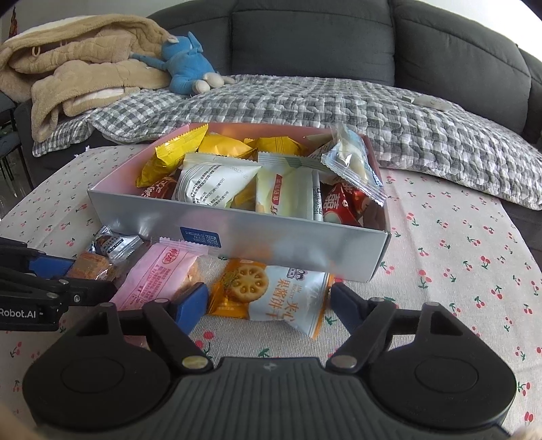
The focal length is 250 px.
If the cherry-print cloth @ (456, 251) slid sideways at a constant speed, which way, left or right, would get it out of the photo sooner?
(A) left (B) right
B
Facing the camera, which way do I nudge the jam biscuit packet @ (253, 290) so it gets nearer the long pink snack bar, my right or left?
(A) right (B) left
A
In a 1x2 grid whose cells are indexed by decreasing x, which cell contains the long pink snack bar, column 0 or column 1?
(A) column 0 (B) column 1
B
